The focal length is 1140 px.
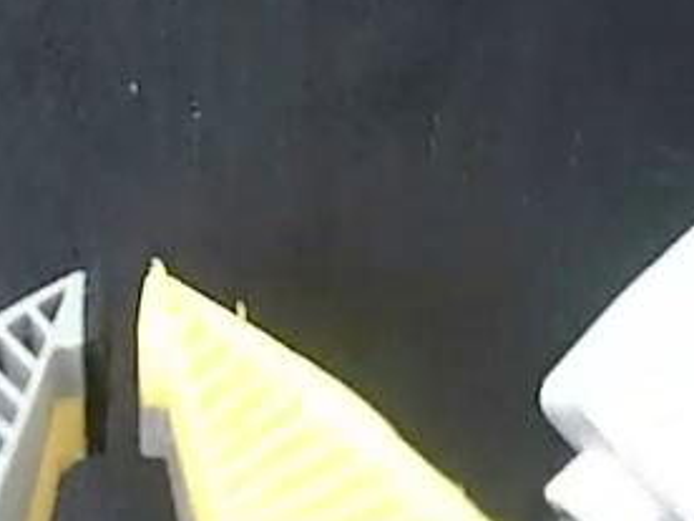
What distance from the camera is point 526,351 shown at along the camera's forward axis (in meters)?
0.156

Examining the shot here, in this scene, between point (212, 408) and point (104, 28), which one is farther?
point (104, 28)

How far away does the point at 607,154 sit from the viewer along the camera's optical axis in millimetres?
161

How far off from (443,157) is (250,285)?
31 mm

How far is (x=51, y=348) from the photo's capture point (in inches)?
4.44

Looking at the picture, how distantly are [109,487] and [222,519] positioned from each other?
0.057 metres

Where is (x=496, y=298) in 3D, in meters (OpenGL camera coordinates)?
(0.019, -0.005, -0.156)

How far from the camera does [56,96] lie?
154 mm

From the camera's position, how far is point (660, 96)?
0.162 meters

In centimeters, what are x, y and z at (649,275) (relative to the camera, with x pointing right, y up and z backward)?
(3.5, -0.1, -14.2)

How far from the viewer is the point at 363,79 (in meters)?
0.158

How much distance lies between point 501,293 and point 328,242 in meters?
0.023

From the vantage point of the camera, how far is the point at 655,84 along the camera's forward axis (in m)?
0.162

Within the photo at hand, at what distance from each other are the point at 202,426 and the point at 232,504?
0.036 feet

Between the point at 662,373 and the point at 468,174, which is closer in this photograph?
the point at 662,373

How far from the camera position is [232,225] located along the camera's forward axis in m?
0.154

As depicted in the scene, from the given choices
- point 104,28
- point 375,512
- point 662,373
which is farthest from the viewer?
point 104,28

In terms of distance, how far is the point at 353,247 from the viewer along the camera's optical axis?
0.155 m

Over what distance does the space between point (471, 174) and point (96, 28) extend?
55mm

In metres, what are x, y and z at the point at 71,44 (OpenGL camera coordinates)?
(-0.038, 0.030, -0.155)

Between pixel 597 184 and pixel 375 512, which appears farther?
pixel 597 184

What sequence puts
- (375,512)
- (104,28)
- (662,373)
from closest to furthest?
(375,512)
(662,373)
(104,28)
